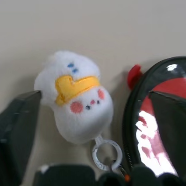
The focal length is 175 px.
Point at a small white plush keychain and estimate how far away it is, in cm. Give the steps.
Position in the image: (75, 101)
Endpoints: (56, 125), (111, 98)
Apparent span = √((111 - 56)² + (125 - 98)²) = 61 px
Real span ≈ 4.4 cm
Depth = focal length × real span / apparent span = 175 × 4.4 / 61 = 12.6 cm
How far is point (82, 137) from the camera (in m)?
0.118
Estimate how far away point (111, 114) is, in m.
0.128
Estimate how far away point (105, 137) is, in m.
0.141
